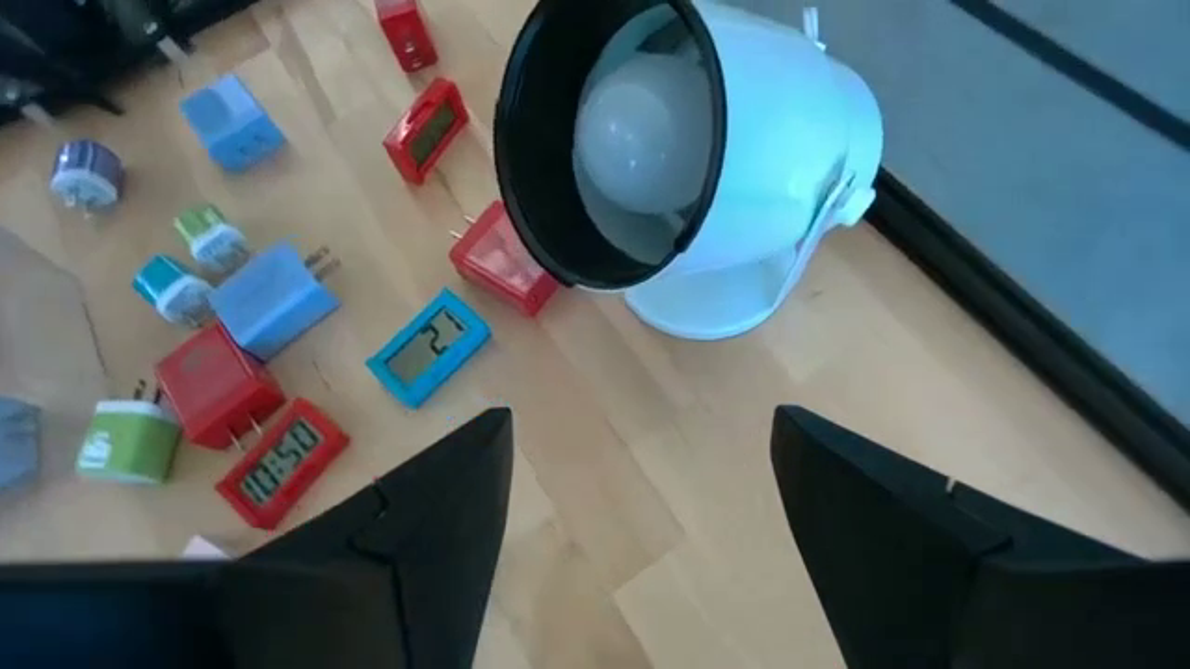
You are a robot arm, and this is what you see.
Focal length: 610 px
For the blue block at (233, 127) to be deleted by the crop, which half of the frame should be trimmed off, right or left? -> left
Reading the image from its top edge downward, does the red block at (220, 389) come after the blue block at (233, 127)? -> yes
